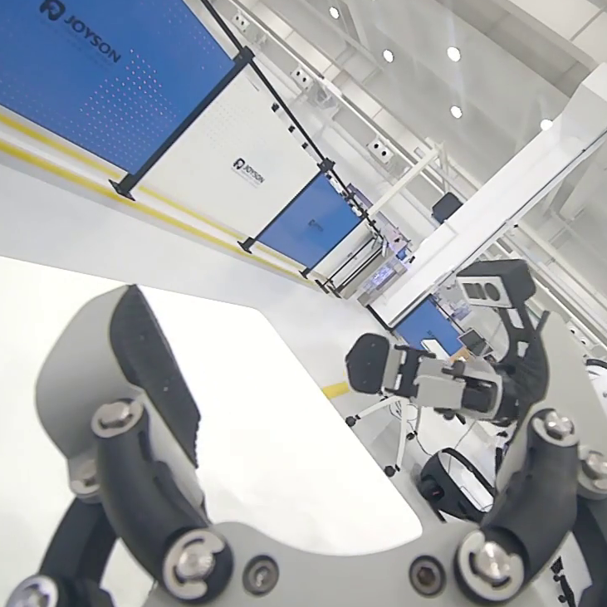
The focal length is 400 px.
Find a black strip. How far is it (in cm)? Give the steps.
Pixel: (246, 54)
Edge pixels: (118, 192), (253, 56)
Size in pixels = √((253 − 118)² + (192 − 56)²) = 192 px
True size ≈ 119.4 cm
Depth = focal length × true size / size in pixels = 400 × 119.4 / 192 = 248.8 cm
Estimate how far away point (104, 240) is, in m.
2.026
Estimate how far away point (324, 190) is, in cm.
402.2
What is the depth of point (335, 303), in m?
5.404
